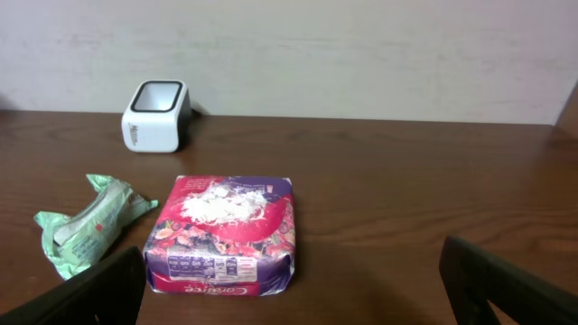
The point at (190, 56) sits 55.7 cm from the camera.
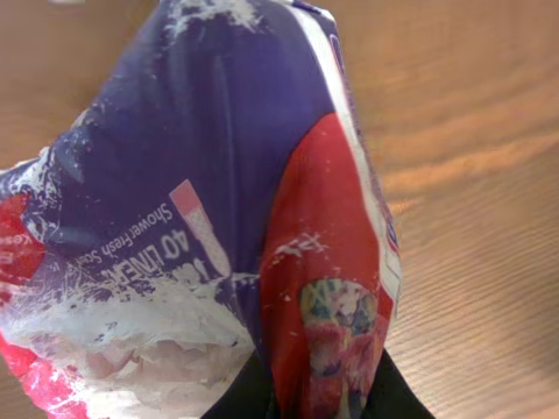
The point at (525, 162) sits 23.8 cm from the camera.
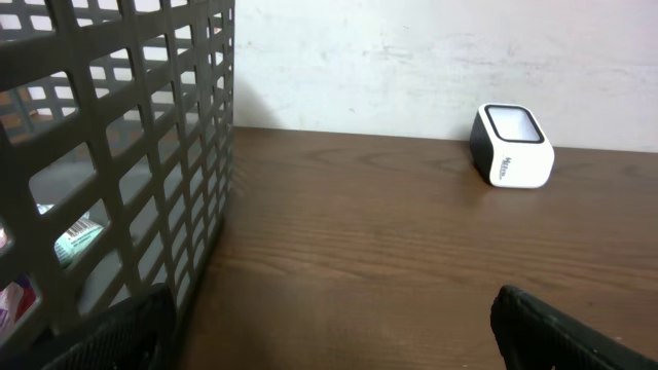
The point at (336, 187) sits 46.0 cm from the camera.
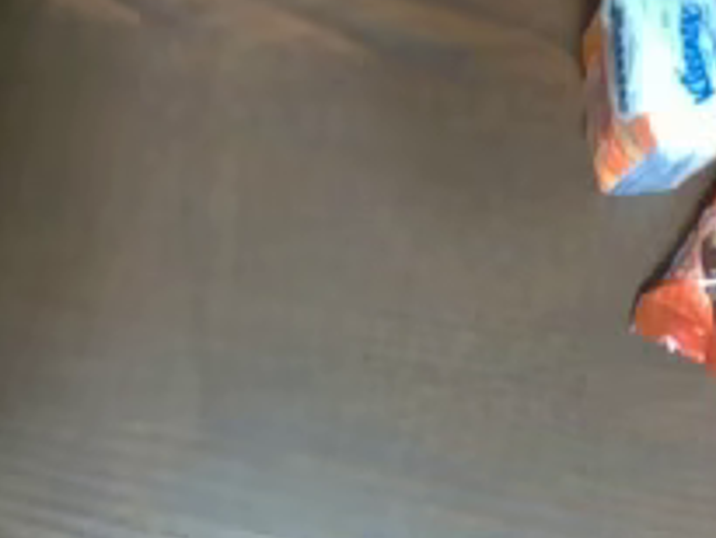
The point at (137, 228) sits 37.2 cm from the camera.
